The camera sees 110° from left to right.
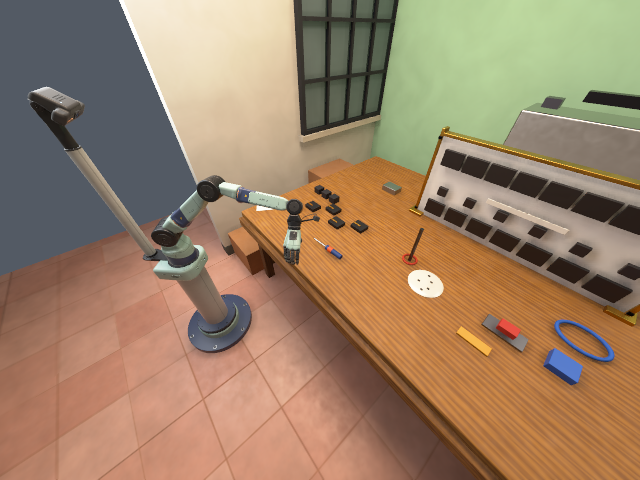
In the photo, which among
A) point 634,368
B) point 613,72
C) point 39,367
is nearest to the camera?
point 634,368

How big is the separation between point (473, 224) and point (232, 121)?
72.24 inches

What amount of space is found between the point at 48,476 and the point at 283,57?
116.18 inches

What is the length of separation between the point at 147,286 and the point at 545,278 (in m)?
2.970

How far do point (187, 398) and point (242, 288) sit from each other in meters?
0.858

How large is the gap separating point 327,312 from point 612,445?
1.046 m

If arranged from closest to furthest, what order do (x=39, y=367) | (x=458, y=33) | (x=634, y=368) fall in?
1. (x=634, y=368)
2. (x=39, y=367)
3. (x=458, y=33)

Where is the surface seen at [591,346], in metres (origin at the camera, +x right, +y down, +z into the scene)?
(1.162, 0.456, 0.959)

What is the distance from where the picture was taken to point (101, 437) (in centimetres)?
131.2

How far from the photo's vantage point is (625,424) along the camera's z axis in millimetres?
770

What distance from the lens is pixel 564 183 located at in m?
1.014

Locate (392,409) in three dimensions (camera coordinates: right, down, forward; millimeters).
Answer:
(455, 1064, 1408)

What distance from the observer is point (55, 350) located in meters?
1.669

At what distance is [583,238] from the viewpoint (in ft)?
3.431

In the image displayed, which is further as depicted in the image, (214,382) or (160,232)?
(214,382)

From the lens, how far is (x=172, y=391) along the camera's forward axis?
147.9cm

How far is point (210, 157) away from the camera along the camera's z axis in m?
1.752

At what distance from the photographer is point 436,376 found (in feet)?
2.877

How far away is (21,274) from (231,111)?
2.650 metres

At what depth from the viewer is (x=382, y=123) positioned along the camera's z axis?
8.886 ft

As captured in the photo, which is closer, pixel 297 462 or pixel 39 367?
pixel 297 462

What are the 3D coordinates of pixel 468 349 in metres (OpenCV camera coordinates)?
(0.630, 0.464, 0.951)

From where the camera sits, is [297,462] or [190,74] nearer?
[297,462]
